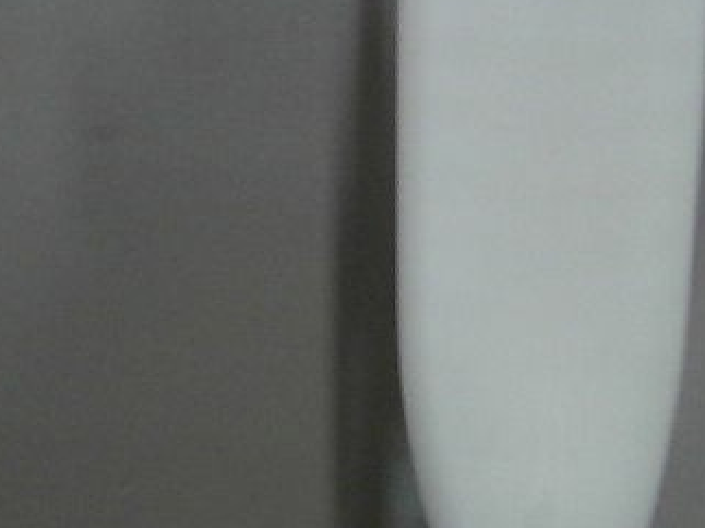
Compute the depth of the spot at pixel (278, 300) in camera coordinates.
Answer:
That's 26 centimeters.
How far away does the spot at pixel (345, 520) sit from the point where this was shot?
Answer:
The spot at pixel (345, 520) sits about 27 centimeters away.
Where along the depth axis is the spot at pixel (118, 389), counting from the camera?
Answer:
26 centimeters, roughly.
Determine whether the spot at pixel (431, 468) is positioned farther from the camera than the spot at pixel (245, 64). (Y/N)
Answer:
N
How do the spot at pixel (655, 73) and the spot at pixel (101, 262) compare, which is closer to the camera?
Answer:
the spot at pixel (655, 73)
